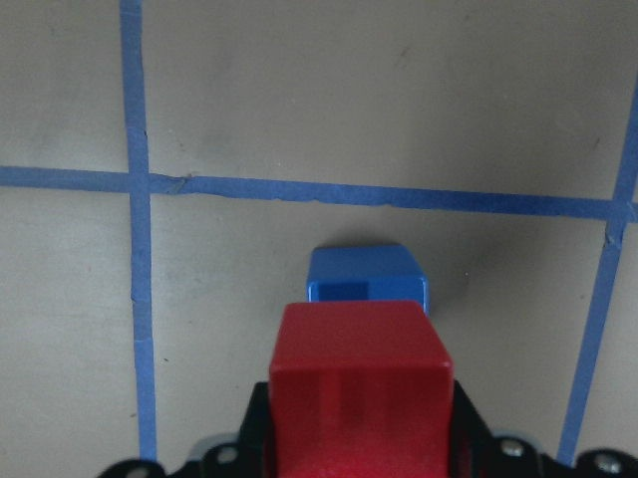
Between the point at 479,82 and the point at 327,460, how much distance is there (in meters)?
0.173

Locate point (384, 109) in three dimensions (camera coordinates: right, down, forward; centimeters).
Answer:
(2.9, -6.1, 21.6)

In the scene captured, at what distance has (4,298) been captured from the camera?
0.791 ft

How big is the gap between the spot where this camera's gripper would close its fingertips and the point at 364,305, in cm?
3.5

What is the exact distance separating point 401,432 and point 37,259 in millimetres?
202

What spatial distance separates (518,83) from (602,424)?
0.631 feet

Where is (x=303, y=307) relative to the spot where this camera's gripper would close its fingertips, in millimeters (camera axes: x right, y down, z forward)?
(-18, -33, 8)

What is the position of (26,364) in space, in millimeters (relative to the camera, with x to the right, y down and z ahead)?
(-160, 69, 251)

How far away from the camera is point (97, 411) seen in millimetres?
258

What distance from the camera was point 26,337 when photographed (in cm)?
24.7

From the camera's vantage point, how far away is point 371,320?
0.511 ft

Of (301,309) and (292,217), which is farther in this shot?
(292,217)

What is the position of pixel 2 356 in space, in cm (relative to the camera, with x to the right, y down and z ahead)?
(-17.3, 6.3, 25.0)

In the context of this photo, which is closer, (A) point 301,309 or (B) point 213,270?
(A) point 301,309

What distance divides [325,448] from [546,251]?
15.9 centimetres

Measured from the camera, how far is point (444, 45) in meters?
0.209

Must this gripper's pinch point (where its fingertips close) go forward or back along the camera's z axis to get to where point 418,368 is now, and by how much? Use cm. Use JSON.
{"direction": "back", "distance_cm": 3.1}

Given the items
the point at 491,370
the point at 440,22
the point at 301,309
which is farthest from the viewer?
the point at 491,370

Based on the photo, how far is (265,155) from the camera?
0.222 meters

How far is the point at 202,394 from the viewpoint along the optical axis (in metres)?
0.254

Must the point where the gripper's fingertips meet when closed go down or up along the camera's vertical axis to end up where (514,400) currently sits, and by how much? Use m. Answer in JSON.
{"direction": "down", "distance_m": 0.031}

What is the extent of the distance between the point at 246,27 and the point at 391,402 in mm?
169

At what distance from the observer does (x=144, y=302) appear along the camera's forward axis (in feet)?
0.790

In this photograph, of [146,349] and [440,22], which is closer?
[440,22]

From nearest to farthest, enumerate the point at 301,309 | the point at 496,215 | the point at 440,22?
the point at 301,309 < the point at 440,22 < the point at 496,215

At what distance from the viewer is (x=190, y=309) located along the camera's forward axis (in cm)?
24.2

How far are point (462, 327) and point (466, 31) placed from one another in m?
0.144
